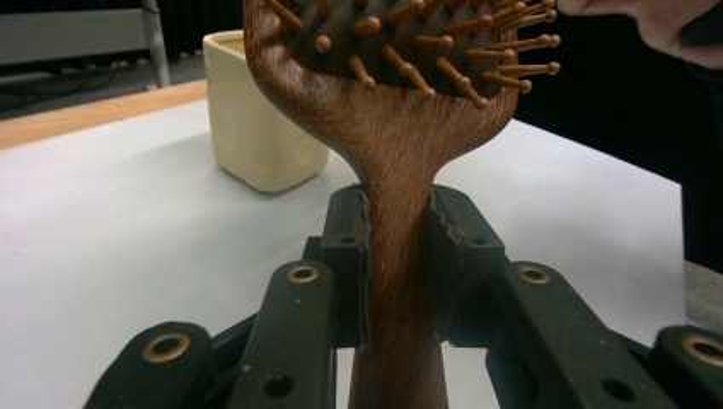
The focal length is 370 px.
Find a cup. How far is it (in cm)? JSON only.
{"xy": [266, 152], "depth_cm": 28.3}
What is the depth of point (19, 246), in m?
0.233
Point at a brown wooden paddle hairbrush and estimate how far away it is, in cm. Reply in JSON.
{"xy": [389, 72], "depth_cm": 7.8}
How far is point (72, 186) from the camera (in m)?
0.285
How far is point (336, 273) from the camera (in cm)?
7.0
